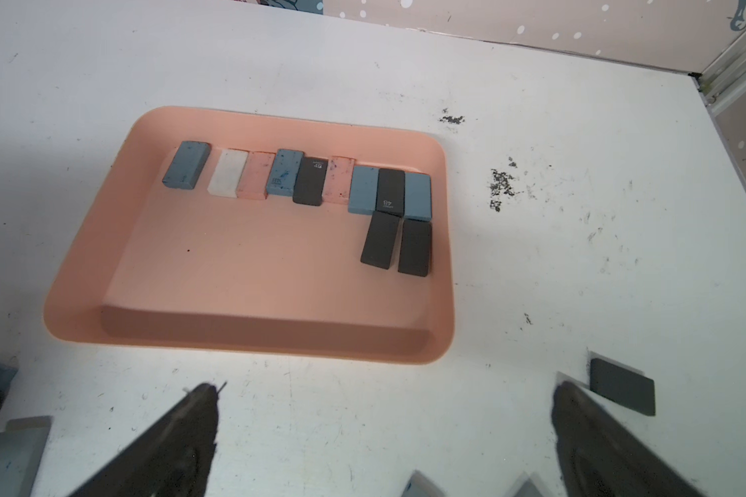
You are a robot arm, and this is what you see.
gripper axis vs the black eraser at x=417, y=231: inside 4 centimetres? no
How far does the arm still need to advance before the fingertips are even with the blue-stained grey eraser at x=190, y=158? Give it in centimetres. approximately 23.1 centimetres
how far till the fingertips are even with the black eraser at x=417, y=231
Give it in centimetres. approximately 19.6 centimetres
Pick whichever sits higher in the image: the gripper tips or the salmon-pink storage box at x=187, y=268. the salmon-pink storage box at x=187, y=268
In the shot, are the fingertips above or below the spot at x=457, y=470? above
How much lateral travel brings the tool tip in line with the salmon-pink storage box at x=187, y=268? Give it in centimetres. left by 16.3 centimetres
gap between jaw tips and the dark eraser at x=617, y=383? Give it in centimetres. approximately 25.2 centimetres
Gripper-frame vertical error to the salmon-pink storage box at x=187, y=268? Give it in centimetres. down by 7.4 centimetres
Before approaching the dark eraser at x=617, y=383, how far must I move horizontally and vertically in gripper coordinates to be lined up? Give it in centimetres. right by 17.6 centimetres / down by 14.0 centimetres
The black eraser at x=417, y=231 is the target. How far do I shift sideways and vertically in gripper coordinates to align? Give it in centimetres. right by 2.5 centimetres / down by 6.2 centimetres
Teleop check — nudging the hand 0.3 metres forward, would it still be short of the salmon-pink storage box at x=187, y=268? no
